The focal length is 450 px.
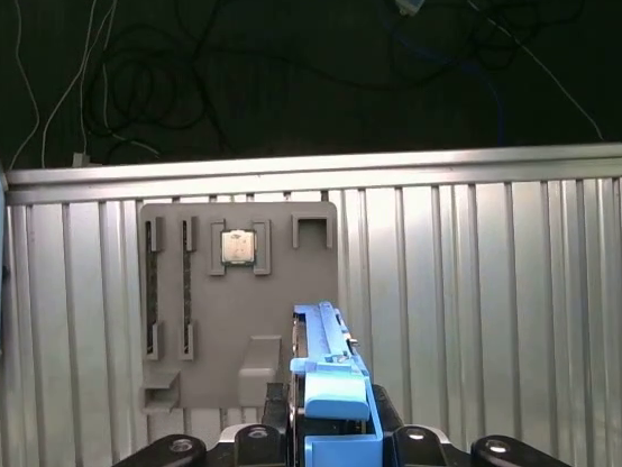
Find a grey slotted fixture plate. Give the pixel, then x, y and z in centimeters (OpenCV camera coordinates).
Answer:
(276, 295), at (-3.6, 6.6, 46.8)

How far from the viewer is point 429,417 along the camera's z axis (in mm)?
484

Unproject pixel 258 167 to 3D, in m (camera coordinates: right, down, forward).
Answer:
(-0.056, -0.070, 0.474)

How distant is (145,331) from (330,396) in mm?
372

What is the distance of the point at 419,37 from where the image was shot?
1315 millimetres

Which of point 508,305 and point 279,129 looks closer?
point 508,305

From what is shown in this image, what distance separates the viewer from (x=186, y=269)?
459 millimetres

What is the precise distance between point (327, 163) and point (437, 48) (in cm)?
103.0

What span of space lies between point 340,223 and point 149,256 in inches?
7.94

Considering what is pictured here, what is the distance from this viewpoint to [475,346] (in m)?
0.49

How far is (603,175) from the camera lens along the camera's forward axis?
1.604ft

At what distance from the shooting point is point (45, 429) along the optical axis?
471mm

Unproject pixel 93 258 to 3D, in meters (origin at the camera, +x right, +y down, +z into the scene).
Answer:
(-0.234, 0.027, 0.470)

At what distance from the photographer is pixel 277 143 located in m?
1.30

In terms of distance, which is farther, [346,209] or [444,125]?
[444,125]

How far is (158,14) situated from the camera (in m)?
1.29

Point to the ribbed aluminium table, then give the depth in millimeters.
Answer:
(478, 295), 486 millimeters

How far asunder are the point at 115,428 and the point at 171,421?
0.06m

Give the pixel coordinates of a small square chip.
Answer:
[237, 248]
